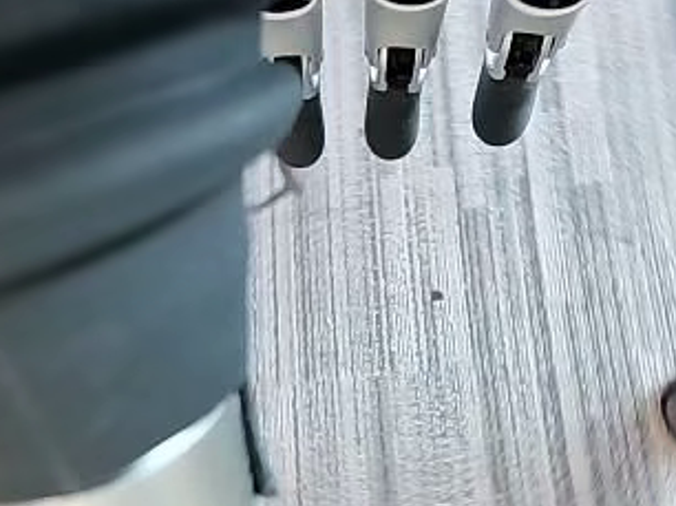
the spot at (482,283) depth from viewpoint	57.1 cm
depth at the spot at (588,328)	54.0 cm
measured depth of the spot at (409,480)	57.5 cm
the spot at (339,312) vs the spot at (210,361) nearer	The spot at (210,361)
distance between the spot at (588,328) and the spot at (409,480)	19.5 cm
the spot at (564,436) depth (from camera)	53.8 cm
